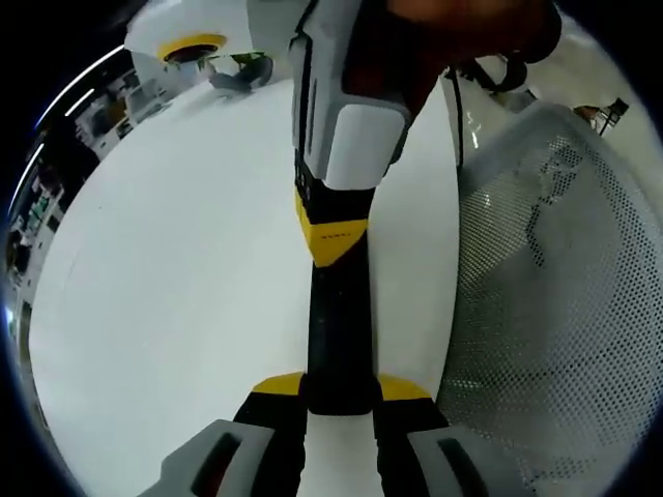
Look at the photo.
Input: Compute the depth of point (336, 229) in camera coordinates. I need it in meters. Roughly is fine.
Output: 0.09 m.
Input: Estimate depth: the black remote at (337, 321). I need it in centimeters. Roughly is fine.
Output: 13 cm.
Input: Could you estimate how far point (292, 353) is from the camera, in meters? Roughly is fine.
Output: 0.13 m.
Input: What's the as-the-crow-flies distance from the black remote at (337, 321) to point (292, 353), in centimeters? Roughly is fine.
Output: 4 cm.
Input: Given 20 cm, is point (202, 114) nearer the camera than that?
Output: No.
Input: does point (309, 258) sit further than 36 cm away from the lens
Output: No.
